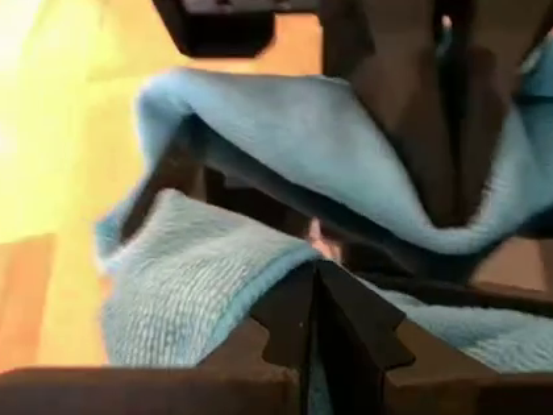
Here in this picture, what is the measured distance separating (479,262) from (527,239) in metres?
0.021

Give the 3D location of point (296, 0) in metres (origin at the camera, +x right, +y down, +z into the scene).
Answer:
(0.007, -0.071, 0.146)

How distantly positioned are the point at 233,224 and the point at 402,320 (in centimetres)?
6.0

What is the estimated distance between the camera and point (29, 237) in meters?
0.164

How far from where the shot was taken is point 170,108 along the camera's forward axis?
0.146 meters

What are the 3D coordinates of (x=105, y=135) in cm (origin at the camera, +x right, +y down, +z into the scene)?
(-8.0, -3.4, 19.9)

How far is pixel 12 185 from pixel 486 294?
190mm

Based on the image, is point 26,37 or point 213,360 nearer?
point 213,360

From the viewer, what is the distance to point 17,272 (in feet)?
0.506

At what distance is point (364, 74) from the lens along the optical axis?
13.0 cm

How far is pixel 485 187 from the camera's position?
12.4 cm

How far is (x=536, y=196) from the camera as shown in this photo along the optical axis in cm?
13.9

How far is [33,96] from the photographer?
226 millimetres

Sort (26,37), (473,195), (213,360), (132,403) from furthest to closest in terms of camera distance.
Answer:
1. (26,37)
2. (473,195)
3. (213,360)
4. (132,403)

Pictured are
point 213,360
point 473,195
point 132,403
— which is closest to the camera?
point 132,403

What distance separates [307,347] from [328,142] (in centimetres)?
7.6

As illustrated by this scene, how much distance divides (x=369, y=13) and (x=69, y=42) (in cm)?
21.3

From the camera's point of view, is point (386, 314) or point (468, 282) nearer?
point (386, 314)

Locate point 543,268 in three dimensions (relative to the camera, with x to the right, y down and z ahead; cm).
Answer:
(8.5, 1.9, 13.6)

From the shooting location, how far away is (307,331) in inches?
2.82

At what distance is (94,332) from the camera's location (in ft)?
0.447

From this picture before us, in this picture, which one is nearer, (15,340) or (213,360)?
(213,360)

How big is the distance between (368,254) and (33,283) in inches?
4.61
